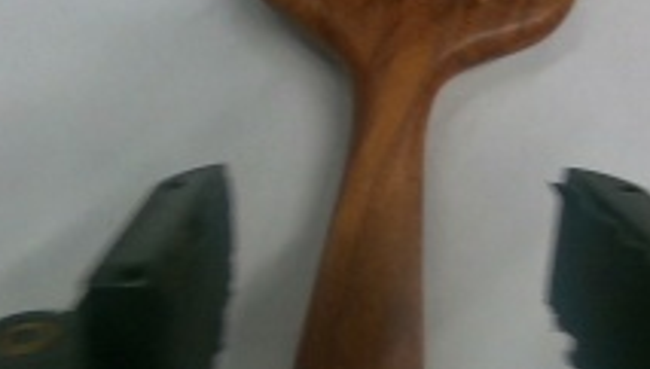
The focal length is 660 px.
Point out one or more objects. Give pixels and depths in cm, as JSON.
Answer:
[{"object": "hairbrush", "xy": [373, 230], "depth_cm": 14.7}]

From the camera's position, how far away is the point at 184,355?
0.080 meters

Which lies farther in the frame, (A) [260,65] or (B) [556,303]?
(A) [260,65]

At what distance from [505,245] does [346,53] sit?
2.41 inches

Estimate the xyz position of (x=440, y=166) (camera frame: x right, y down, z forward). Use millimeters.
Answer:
(29, -5, 167)

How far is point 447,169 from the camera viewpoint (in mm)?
167

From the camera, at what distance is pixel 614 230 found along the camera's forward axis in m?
0.085

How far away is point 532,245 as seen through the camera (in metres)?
0.164

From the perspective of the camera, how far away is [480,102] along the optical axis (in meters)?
0.170

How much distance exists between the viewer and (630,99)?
0.171 meters

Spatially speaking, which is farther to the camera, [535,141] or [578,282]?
[535,141]

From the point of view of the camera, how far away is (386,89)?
0.152 m

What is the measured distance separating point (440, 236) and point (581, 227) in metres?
0.072

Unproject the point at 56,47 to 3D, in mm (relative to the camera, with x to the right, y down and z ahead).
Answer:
(-68, -35, 169)

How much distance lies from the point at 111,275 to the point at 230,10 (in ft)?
0.370

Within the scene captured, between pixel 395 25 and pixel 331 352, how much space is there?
7.5cm

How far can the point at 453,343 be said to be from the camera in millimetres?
160
